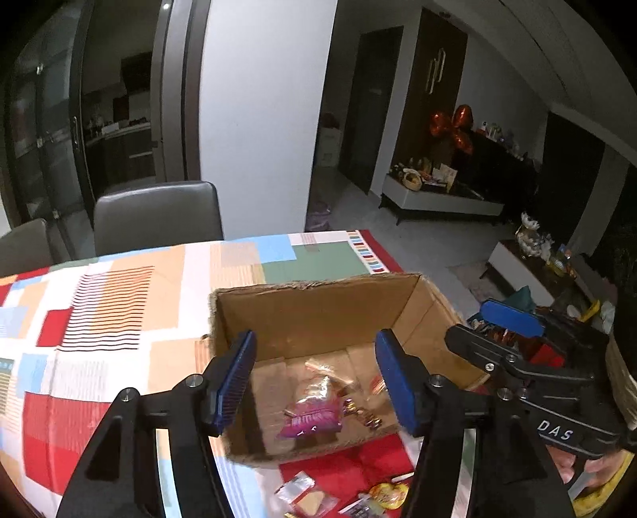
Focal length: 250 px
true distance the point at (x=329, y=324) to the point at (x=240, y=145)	1.097 metres.
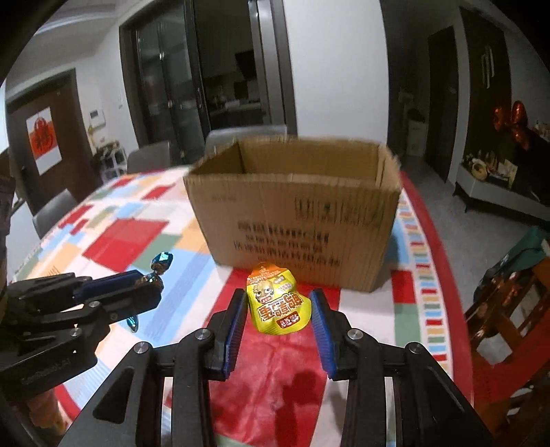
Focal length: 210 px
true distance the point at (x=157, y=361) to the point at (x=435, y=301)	0.304 metres.
